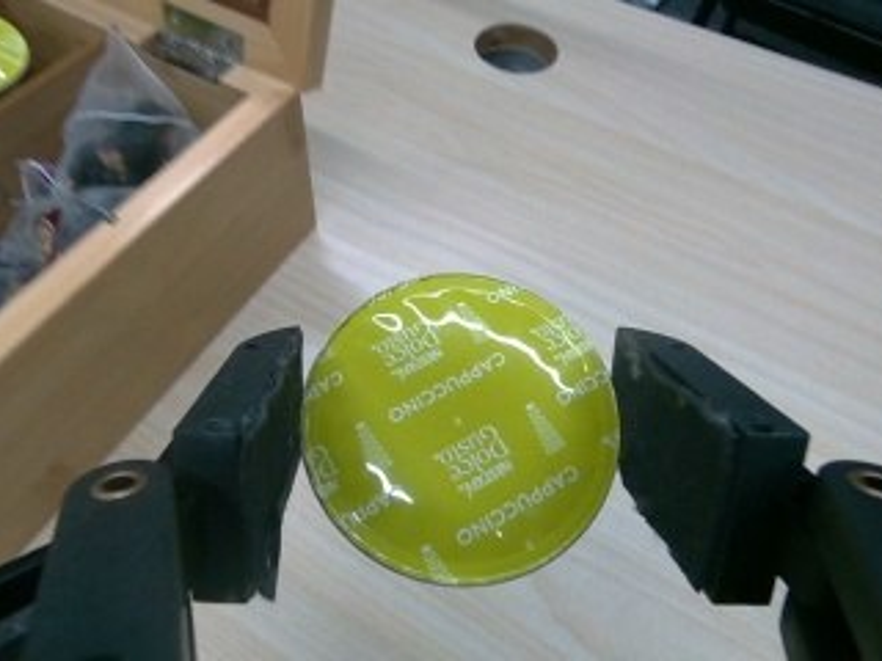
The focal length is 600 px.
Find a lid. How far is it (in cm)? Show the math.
Pixel: (464, 428)
Edges: (304, 429), (616, 429)
Span in pixels = 616 - 304 = 312 px
Physical span ≈ 4.4 cm
Distance = focal length × physical span / span in pixels = 600 × 4.4 / 312 = 8.5 cm
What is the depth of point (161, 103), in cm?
21.2
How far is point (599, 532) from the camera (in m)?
0.209
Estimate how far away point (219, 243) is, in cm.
21.5
